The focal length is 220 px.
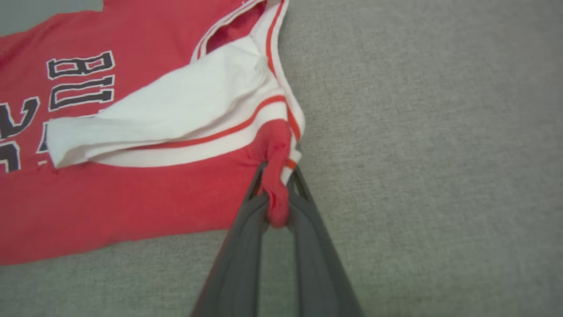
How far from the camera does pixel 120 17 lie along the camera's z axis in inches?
7.66

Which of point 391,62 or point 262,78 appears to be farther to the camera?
point 391,62

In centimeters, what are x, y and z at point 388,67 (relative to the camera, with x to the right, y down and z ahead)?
(7.0, -5.8, 13.6)

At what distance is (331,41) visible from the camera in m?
0.149

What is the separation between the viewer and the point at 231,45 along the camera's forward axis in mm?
125

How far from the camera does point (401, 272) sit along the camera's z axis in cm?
10.1

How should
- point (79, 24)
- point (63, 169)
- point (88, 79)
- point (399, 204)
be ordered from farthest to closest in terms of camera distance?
point (79, 24) > point (88, 79) > point (63, 169) > point (399, 204)

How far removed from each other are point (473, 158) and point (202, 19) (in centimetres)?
21.2

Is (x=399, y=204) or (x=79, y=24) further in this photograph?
(x=79, y=24)

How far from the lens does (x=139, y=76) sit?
16.1 centimetres

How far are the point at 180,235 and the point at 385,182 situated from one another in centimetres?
11.6

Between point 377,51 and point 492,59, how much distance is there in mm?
72

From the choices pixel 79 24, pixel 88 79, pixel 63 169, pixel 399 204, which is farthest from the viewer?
pixel 79 24

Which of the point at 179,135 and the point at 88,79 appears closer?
the point at 179,135

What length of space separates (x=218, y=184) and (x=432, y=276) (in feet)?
0.383

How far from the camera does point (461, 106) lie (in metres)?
0.122

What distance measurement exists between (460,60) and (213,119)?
0.519 feet

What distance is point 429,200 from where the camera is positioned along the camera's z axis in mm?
109

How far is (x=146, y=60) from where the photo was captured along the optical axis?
16.6 cm

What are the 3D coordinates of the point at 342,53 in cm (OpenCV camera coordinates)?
(4.2, -7.0, 14.4)

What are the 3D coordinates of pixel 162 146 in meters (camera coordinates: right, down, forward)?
(-0.068, -0.006, 0.124)

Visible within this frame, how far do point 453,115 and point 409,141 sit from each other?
3.2cm

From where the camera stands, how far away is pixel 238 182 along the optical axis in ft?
0.385
